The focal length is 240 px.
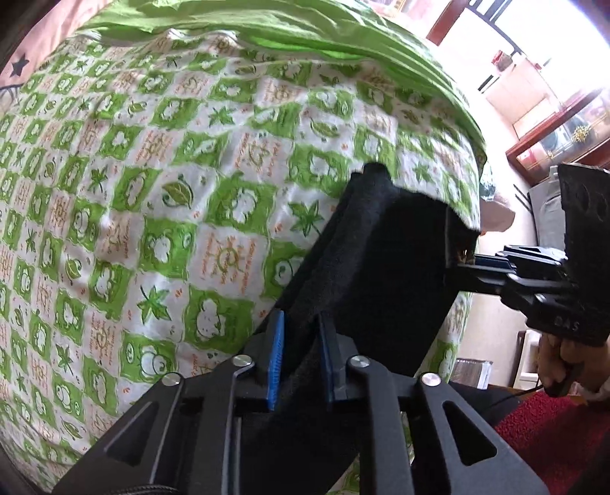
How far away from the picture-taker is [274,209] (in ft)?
0.509

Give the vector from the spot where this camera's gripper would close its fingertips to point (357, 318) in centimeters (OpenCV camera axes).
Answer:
(3.4, 0.2, 0.1)

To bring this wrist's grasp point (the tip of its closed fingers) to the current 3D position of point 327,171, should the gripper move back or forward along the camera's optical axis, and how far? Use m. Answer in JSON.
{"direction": "forward", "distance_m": 0.035}

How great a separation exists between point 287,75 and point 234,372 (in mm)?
244

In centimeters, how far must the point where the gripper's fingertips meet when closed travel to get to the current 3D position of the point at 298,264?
3.6

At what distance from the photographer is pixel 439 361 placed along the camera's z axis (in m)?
0.154

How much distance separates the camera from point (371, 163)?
0.156 metres

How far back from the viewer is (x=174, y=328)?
134mm

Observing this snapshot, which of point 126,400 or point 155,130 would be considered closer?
point 126,400

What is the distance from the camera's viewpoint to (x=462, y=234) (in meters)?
0.136

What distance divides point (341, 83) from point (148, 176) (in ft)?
0.661

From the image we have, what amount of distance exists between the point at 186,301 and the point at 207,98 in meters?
0.178

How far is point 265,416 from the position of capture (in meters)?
0.126

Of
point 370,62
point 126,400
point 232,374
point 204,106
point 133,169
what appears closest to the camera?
point 232,374

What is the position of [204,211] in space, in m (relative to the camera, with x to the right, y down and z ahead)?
(-0.065, -0.030, 0.148)

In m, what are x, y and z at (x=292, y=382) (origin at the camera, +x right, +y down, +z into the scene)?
(-0.004, 0.073, 0.122)

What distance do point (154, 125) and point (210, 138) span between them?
2.54 inches

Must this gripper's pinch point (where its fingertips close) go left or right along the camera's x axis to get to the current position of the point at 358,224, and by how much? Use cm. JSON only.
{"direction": "right", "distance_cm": 3.6}

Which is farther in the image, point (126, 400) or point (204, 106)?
point (204, 106)

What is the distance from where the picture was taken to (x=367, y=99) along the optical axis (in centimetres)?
19.2

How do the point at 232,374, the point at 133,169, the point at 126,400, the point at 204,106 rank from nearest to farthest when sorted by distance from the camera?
the point at 232,374 → the point at 126,400 → the point at 133,169 → the point at 204,106

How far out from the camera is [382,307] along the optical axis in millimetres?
135

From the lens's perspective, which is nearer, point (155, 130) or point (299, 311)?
point (299, 311)

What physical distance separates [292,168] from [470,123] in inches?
10.60

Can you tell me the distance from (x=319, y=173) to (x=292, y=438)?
0.187 m

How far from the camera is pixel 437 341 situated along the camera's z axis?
157 mm

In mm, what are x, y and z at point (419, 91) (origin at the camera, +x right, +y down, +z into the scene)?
(144, -198, 205)
